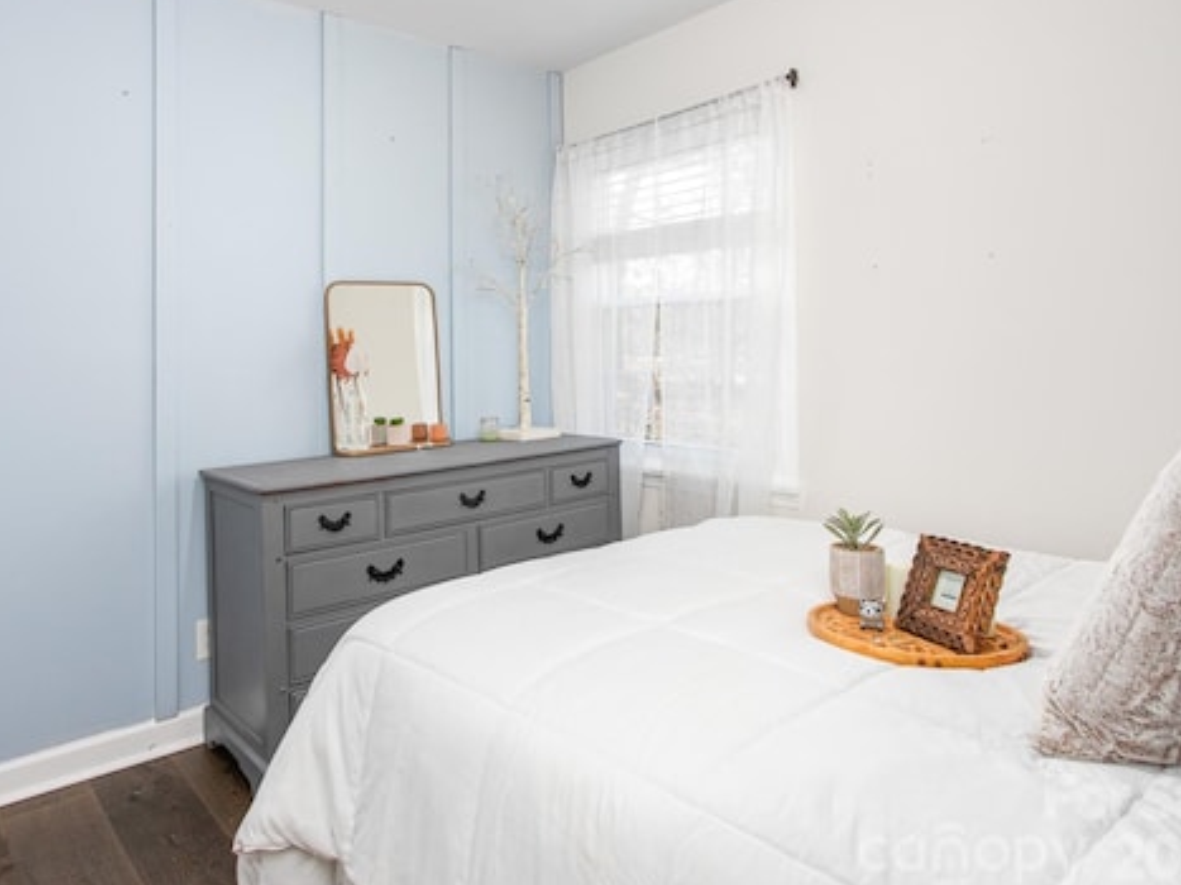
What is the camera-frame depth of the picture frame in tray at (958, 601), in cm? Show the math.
Edges: (965, 542), (940, 646)
Physical span parallel to the image plane ~ 17.8 cm
Apparent span = sqrt((965 - 940)**2 + (646 - 542)**2) = 107 px
Focal length ~ 800 px
Depth = focal length * physical span / apparent span = 800 * 17.8 / 107 = 133.1 cm
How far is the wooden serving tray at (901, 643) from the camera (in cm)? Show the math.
Edges: (806, 626), (1031, 652)
Physical span parallel to the image plane ~ 37.0 cm
Apparent span = sqrt((1031 - 806)**2 + (652 - 626)**2) = 226 px
Depth = focal length * physical span / apparent span = 800 * 37.0 / 226 = 131.0 cm
